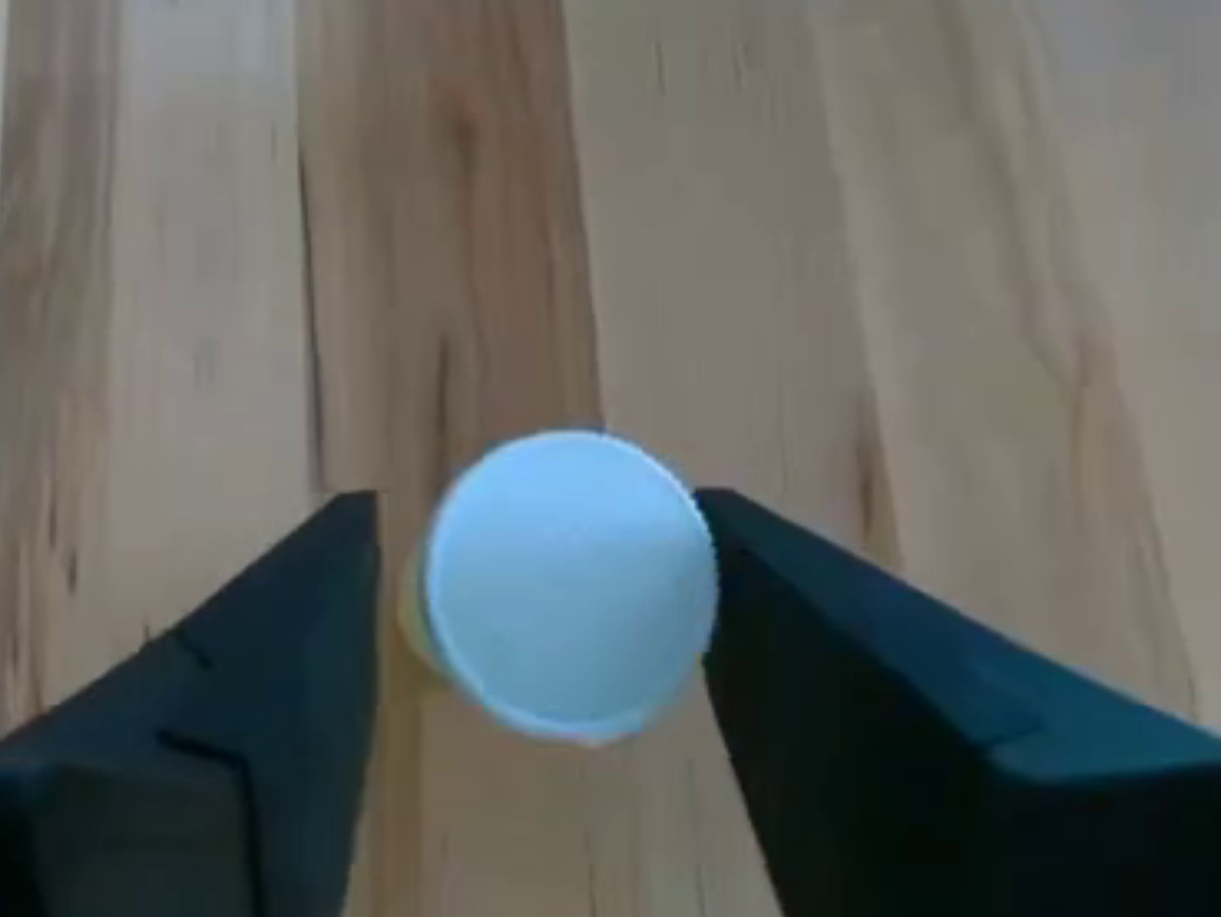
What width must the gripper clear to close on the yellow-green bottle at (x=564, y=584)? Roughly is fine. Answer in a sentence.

I'd say 1 inch.

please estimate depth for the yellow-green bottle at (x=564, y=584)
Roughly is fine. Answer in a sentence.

The camera is 4 inches from the yellow-green bottle at (x=564, y=584).

